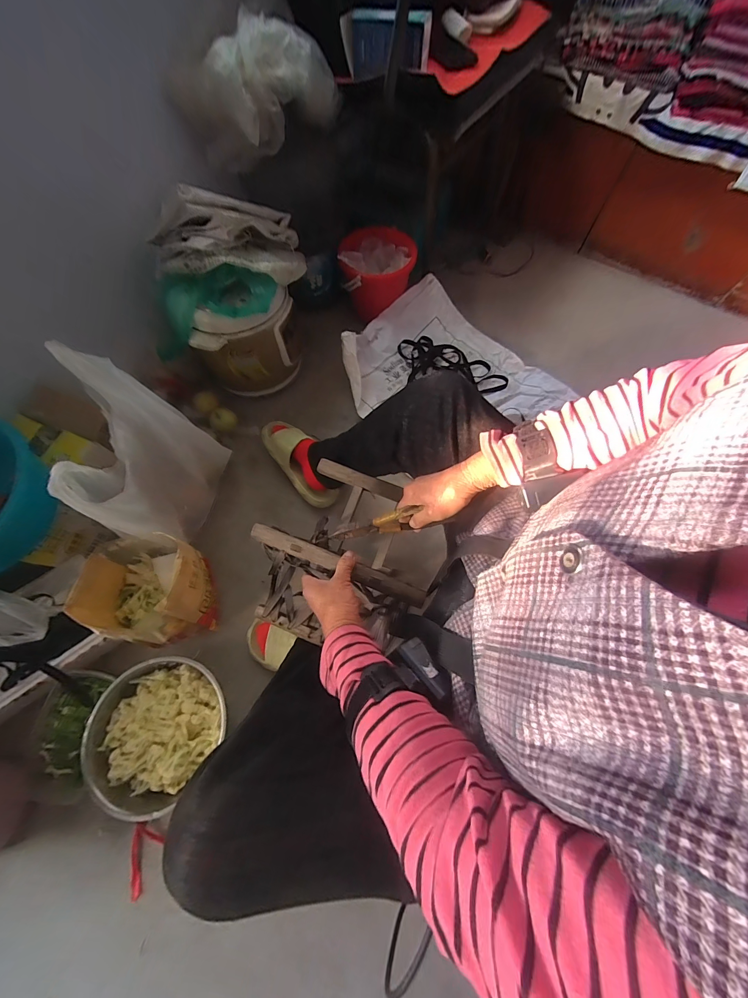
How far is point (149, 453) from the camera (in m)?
0.59
